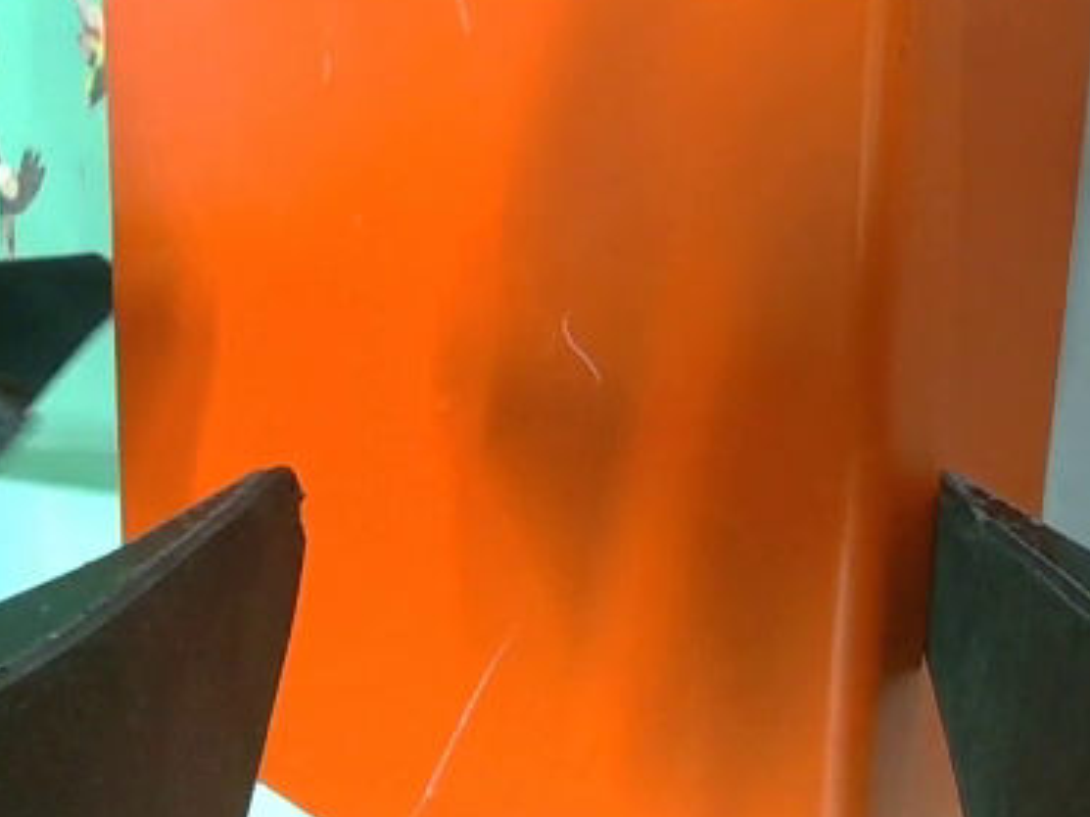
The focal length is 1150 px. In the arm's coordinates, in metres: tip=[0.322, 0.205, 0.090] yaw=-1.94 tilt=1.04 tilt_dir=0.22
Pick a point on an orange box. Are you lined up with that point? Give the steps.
Orange box: at (600, 60)
Where the gripper would land if it went straight down: (607, 491)
Offset right in the picture: about 0.002 m
Offset up in the picture: about 0.056 m
Picture right, in the arm's axes = (cos(yaw), sin(yaw)) = (cos(-1.94), sin(-1.94)) = (-0.361, -0.933)
Picture up, in the arm's axes = (-sin(yaw), cos(yaw)) = (0.933, -0.361)
Move = offset right * picture right + offset up * picture up = 0.002 * (-0.361, -0.933) + 0.056 * (0.933, -0.361) = (0.052, -0.022) m
New position = tip + move = (0.322, 0.205) + (0.052, -0.022) = (0.374, 0.183) m
Distance to move = sqrt(0.052^2 + (-0.022)^2) = 0.056 m
Lined up (within 0.02 m)? 0.056 >= 0.02, so no
